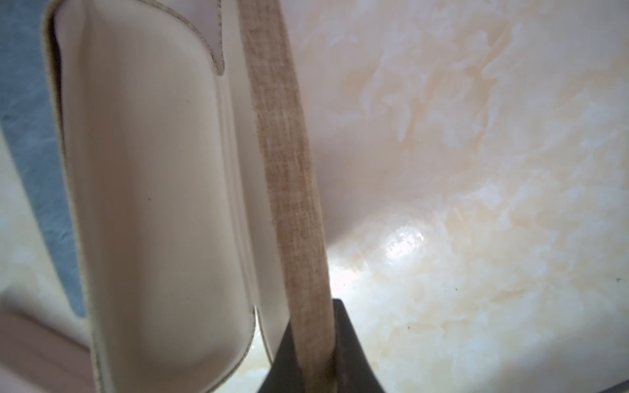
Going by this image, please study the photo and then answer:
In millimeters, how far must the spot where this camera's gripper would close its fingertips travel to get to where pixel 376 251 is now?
64

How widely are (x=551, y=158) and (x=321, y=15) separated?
0.517 ft

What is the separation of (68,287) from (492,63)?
0.268 m

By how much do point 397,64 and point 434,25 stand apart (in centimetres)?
2.8

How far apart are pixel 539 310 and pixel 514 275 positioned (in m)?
0.027

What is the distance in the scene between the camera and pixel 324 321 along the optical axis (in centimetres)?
6.5

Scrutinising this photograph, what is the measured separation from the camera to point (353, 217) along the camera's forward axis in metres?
0.142

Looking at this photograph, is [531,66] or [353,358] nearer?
[353,358]

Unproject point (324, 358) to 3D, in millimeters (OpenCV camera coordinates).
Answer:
(3, 45, 65)

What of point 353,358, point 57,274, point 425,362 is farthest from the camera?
point 425,362

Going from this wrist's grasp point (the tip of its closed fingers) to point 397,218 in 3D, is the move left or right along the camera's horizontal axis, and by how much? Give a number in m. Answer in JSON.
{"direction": "right", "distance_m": 0.052}

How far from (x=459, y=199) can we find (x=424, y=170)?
28mm

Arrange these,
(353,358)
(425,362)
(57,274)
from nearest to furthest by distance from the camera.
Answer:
(353,358) → (57,274) → (425,362)

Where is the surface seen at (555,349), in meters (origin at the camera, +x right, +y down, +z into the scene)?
(0.155, 0.093, 0.142)

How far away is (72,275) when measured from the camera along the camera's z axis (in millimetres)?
121

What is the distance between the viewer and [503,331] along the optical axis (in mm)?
143

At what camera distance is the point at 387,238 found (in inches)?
5.59

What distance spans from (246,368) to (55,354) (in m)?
0.139

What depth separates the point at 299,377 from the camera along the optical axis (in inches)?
2.45

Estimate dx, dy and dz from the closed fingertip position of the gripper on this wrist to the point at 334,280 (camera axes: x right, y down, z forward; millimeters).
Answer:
(12, 3, 52)

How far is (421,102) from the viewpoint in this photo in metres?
0.132

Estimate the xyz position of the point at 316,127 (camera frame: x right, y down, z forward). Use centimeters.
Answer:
(0.1, -3.9, 13.8)

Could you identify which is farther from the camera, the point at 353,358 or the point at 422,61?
the point at 422,61

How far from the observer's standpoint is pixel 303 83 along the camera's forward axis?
0.135 meters

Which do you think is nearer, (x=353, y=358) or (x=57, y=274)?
(x=353, y=358)

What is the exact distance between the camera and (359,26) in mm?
130

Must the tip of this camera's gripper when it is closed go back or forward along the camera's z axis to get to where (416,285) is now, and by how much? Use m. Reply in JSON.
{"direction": "forward", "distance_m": 0.049}
